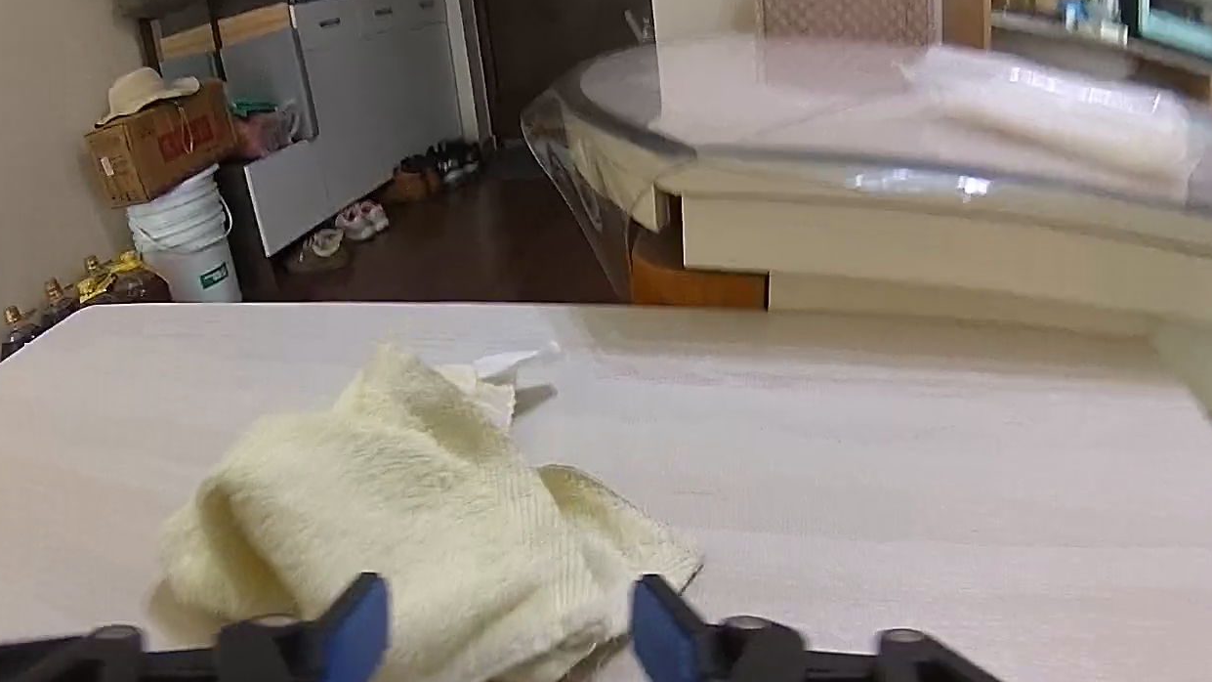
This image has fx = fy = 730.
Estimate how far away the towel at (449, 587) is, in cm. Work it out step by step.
Actual size ≈ 11.9 cm
Endpoints: (257, 423), (558, 680)
Size in the image = √((558 − 257)² + (680 − 423)²) = 396 px
Depth = focal length × actual size ÷ size in the image = 730 × 11.9 ÷ 396 = 21.9 cm
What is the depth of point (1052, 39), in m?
1.12
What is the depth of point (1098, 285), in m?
0.29
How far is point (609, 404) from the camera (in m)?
0.33
